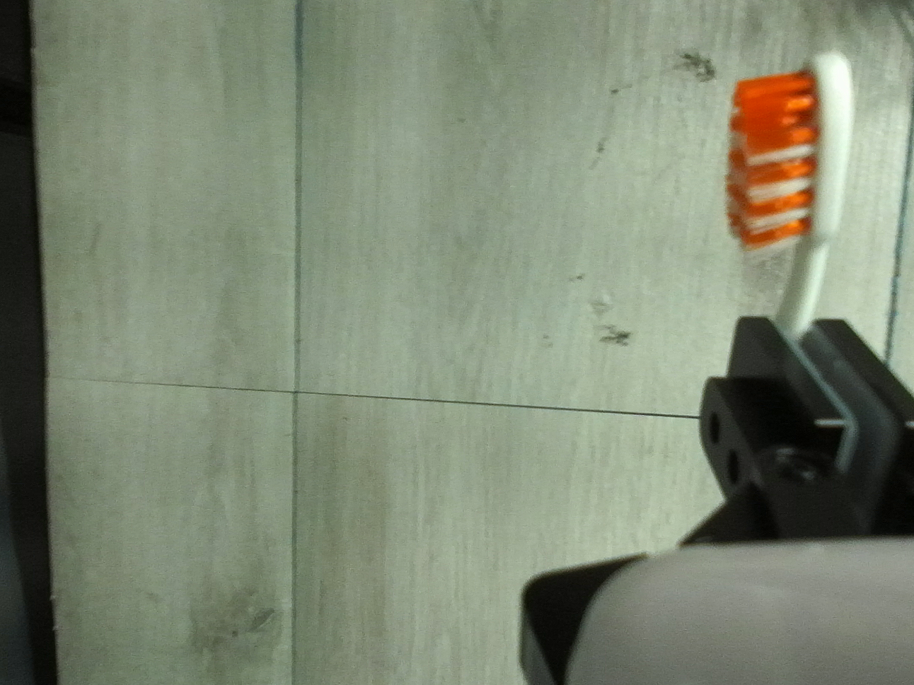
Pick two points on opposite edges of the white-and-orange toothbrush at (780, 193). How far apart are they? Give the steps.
Real size ≈ 1.8 cm
Edges: (727, 190), (843, 198)
Size in pixels = sqrt((843 - 727)^2 + (198 - 190)^2) = 116 px
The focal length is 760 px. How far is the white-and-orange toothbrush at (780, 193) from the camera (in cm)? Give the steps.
Distance = focal length * real size / size in pixels = 760 * 1.8 / 116 = 11.8 cm
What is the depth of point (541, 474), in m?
0.413
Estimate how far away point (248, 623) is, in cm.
45.4
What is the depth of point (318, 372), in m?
0.427
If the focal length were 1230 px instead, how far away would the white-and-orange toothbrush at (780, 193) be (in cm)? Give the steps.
Distance = focal length * real size / size in pixels = 1230 * 1.8 / 116 = 19.1 cm
